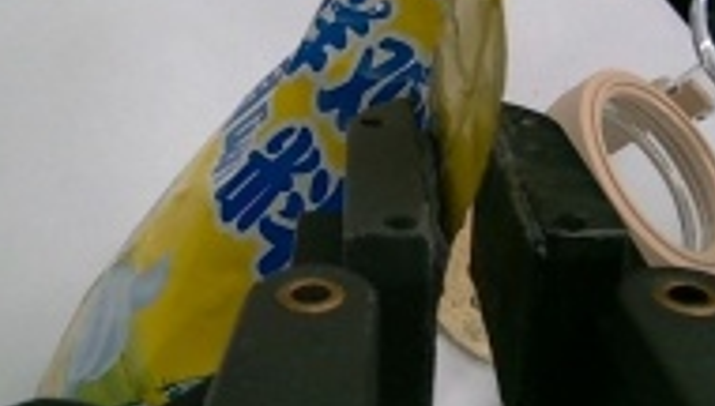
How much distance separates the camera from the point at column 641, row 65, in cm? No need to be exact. 51 centimeters.
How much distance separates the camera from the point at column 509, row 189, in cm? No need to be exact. 9 centimeters.
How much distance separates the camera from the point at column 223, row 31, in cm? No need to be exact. 32 centimeters.
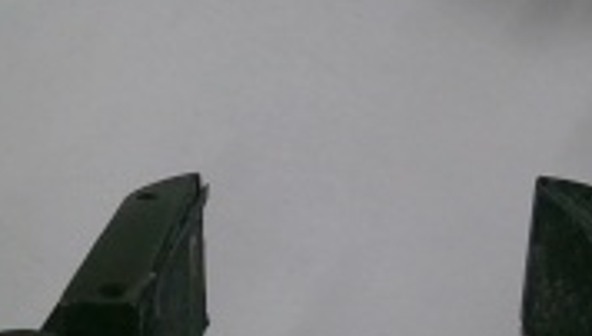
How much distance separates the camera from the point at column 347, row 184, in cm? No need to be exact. 22 centimeters.
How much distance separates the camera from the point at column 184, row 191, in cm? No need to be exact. 10 centimeters.
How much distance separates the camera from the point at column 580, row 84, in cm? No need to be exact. 26 centimeters.
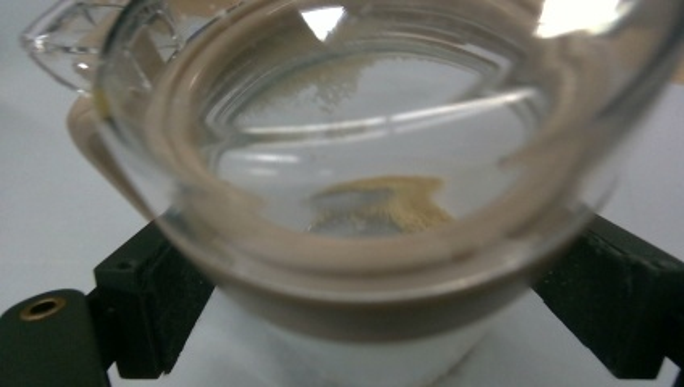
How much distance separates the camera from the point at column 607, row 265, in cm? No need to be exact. 7 centimeters.
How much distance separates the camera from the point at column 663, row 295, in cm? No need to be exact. 6 centimeters.
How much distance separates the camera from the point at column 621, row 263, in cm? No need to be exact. 6 centimeters.
